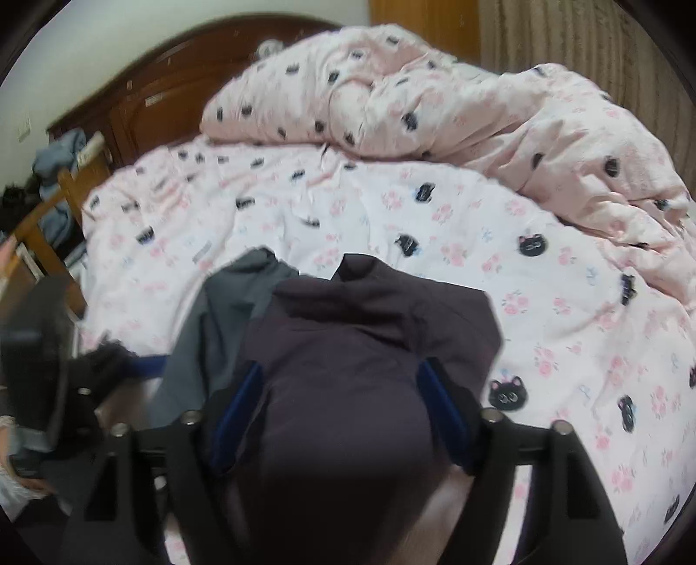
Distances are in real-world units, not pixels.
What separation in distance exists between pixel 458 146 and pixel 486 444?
0.40 metres

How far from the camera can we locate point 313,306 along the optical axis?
0.14 meters

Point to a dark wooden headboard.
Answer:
(144, 100)

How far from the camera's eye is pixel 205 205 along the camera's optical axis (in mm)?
361

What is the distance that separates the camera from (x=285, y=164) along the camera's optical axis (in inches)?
17.61

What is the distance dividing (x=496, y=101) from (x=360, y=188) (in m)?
0.24

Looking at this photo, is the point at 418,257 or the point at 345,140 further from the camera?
the point at 345,140

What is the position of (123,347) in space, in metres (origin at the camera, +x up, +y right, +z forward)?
(-0.047, -0.186, 0.169)

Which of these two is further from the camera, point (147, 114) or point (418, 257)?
point (147, 114)

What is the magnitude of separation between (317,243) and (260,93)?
47.0 cm

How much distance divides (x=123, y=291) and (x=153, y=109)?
40.96 inches

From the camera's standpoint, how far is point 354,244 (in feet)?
0.85

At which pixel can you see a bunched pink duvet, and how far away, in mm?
(435,108), 299 mm

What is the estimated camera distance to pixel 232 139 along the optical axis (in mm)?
578

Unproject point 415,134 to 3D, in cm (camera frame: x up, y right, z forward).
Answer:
(23.6, 11.2, 34.2)

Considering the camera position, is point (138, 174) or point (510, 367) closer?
point (510, 367)

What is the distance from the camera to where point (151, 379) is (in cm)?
16.5

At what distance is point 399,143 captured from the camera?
36.7 cm

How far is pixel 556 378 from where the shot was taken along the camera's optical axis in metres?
0.14
